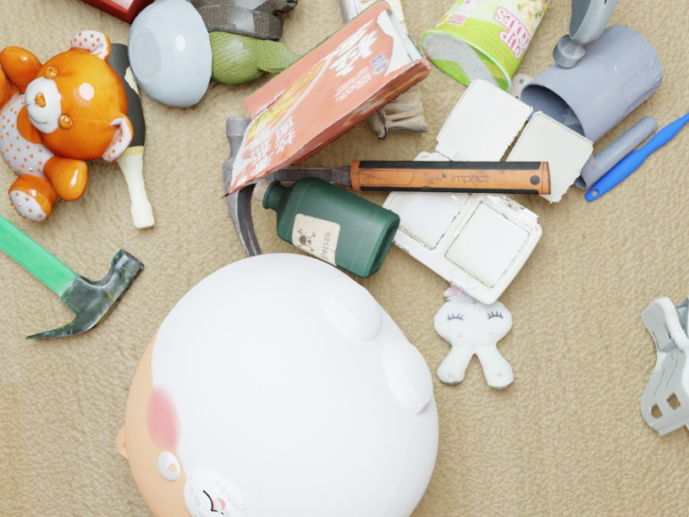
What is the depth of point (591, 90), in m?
0.700
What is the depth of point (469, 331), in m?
0.751
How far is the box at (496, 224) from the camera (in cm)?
73.5
